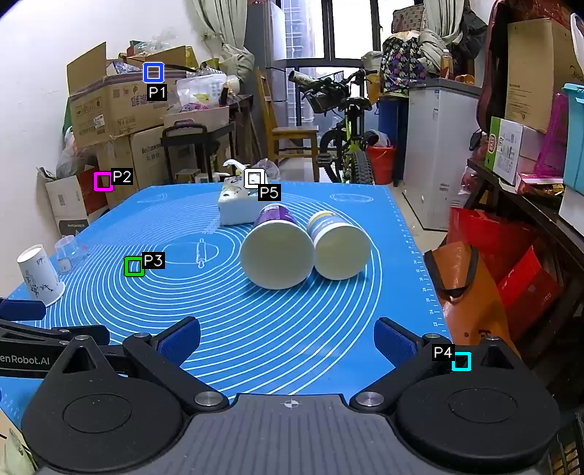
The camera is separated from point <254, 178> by 49 cm.
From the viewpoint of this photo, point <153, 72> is 75 cm away.
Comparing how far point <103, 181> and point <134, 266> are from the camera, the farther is point <103, 181>.
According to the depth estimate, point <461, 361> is 8 cm from the camera.
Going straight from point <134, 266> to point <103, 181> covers 82 cm.
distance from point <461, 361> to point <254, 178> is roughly 47 cm
